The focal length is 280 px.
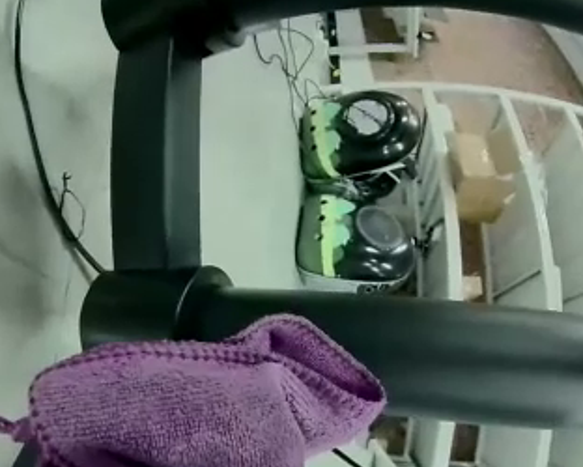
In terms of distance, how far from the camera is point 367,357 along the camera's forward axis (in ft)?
0.297

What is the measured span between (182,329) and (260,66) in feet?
2.286

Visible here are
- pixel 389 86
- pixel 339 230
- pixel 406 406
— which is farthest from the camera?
pixel 389 86

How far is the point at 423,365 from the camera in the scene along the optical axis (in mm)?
85

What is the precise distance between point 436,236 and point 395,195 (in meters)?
0.262

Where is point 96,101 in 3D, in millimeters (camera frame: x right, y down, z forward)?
(-158, -124, 215)

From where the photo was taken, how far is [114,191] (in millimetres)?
128

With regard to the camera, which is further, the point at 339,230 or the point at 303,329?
the point at 339,230

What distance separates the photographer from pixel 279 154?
2.555 feet

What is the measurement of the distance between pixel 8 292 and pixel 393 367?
0.219 meters

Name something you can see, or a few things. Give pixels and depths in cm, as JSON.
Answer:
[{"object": "purple cloth", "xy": [202, 410], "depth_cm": 6.1}]

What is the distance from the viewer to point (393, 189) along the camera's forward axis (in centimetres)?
115.9

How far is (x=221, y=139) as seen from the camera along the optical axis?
453 mm

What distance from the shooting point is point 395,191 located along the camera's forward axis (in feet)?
3.912

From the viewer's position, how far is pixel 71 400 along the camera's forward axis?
0.050 m

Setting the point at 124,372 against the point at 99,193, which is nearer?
the point at 124,372

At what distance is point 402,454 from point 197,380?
172.3 cm

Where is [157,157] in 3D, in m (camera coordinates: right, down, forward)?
(-0.059, -0.037, 0.125)
